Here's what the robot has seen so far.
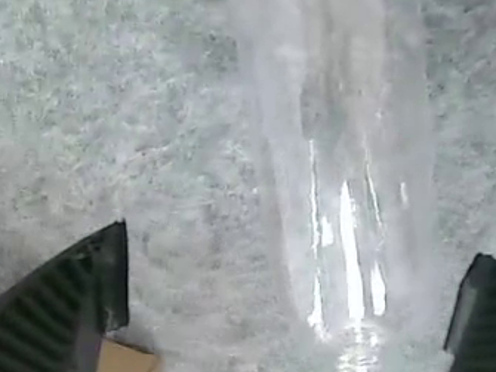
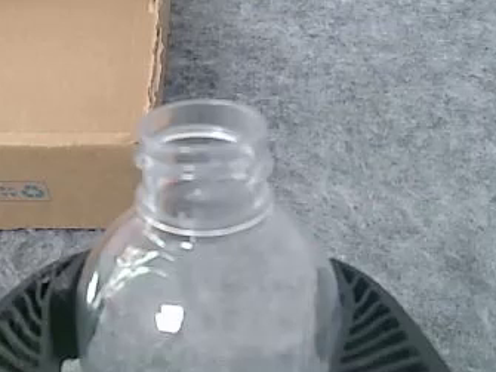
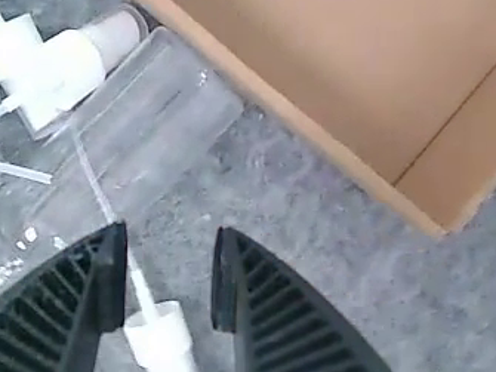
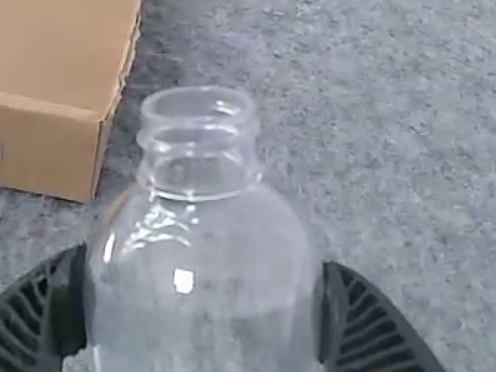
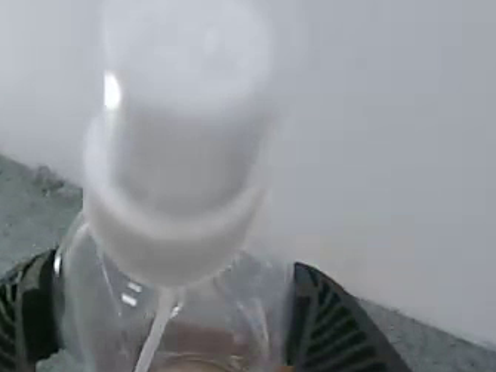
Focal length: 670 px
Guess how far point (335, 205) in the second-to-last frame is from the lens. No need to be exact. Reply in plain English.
About 337 mm.
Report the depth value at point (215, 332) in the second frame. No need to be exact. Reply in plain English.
About 113 mm from the camera.
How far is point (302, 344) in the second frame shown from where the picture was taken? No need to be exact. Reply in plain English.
About 116 mm.
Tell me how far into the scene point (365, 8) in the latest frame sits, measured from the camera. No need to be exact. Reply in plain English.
Around 498 mm.
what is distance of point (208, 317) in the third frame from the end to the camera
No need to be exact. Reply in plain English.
It's roughly 268 mm from the lens.
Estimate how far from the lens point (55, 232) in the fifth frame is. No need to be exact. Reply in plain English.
The camera is 591 mm from point (55, 232) in the fifth frame.
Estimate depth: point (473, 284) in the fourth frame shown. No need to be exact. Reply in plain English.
Somewhere near 331 mm.
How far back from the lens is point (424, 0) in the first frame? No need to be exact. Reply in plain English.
Maybe 165 mm.
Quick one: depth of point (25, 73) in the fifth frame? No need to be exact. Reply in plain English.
About 675 mm from the camera.
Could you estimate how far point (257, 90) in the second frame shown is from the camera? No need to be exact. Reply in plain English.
Maybe 322 mm.
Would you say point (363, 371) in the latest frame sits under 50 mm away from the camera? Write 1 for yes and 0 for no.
0
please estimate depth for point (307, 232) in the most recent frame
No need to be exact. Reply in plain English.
Close to 606 mm.
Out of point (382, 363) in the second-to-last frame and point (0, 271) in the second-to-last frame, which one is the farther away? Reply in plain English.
It's point (0, 271) in the second-to-last frame.
